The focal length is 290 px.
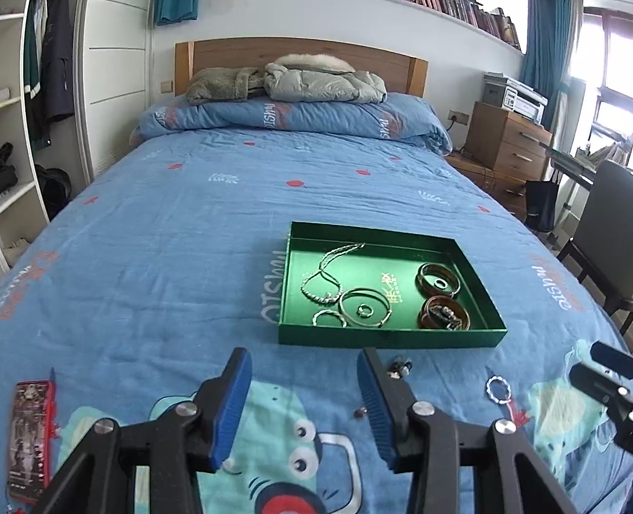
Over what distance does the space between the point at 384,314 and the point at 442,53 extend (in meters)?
1.976

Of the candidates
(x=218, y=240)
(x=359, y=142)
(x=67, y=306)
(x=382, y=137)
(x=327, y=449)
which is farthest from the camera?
(x=382, y=137)

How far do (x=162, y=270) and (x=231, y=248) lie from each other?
0.115m

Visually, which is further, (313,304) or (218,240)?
(218,240)

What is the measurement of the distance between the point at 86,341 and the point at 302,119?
120.6 cm

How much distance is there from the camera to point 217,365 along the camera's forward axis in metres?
0.278

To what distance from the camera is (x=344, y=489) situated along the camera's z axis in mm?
193

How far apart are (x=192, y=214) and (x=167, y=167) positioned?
1.148 ft

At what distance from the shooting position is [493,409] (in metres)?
0.254

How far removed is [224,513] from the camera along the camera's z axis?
16.1 centimetres

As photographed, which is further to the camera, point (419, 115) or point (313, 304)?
point (419, 115)

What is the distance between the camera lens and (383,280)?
1.374 ft

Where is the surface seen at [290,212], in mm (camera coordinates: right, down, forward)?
(-51, -87, 561)

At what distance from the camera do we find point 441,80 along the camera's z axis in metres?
1.568

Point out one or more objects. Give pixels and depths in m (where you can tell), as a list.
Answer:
- larger silver bangle (385, 313)
- green tray (390, 338): 0.307 m
- twisted bangle (328, 318)
- twisted ring (498, 389)
- red phone (30, 438)
- bed (177, 224): 0.493 m

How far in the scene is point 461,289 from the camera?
16.64 inches

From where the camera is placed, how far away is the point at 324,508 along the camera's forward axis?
0.583 ft

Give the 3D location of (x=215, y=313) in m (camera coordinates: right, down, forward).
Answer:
(-0.123, 0.068, 0.333)
